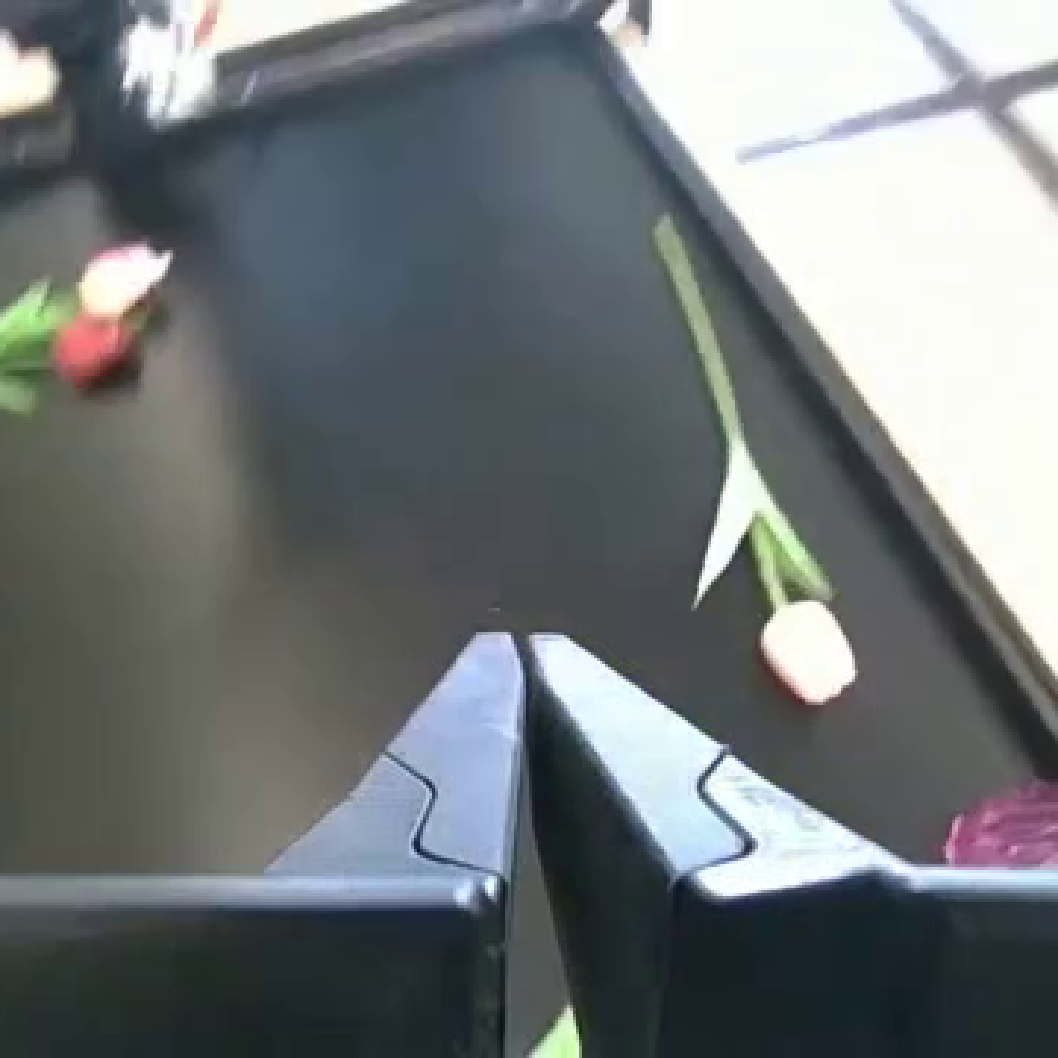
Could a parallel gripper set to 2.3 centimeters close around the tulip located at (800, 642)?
No

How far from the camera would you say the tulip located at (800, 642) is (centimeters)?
46.7

